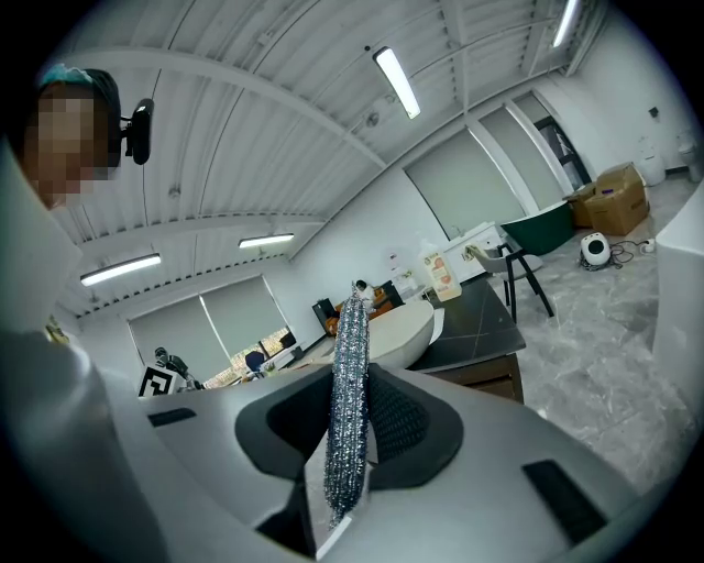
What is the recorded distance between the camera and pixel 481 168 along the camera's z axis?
2106 mm

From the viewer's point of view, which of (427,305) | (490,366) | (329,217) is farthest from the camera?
(329,217)

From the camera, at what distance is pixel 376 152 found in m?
2.428

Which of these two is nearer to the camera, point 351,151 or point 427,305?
point 427,305

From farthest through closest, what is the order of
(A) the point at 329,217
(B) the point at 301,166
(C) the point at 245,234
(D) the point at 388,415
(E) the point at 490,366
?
(A) the point at 329,217, (C) the point at 245,234, (B) the point at 301,166, (E) the point at 490,366, (D) the point at 388,415

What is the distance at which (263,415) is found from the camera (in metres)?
0.045

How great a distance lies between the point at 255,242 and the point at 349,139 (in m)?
2.118

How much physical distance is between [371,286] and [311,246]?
1.843 metres

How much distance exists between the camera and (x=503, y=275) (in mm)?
1031

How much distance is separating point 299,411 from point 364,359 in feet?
0.160

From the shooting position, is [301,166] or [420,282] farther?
[420,282]

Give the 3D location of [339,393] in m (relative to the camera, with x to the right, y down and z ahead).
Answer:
(-0.008, 0.064, 0.085)

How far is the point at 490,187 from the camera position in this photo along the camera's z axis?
212.9 cm

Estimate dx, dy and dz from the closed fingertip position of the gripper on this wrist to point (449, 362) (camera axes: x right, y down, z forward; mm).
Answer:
(202, 112, 186)

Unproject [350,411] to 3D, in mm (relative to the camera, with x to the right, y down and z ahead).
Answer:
(-2, 72, 78)

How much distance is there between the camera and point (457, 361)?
0.282m

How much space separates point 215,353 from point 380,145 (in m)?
5.013

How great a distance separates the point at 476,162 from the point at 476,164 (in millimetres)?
43

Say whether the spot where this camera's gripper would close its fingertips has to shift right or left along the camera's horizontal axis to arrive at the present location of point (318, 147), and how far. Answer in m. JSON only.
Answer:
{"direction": "left", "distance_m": 0.448}

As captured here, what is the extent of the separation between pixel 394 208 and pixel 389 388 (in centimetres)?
335.9

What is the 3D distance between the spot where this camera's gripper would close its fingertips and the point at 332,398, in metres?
0.027

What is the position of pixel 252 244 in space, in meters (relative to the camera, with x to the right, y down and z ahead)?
(-1.714, -0.627, 2.545)

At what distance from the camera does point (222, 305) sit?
123.67 inches

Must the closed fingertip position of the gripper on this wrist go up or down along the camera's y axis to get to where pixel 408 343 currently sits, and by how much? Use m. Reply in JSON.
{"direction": "down", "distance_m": 0.067}

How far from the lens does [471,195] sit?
2323 millimetres

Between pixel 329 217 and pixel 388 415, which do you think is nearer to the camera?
pixel 388 415

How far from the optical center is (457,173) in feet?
7.647
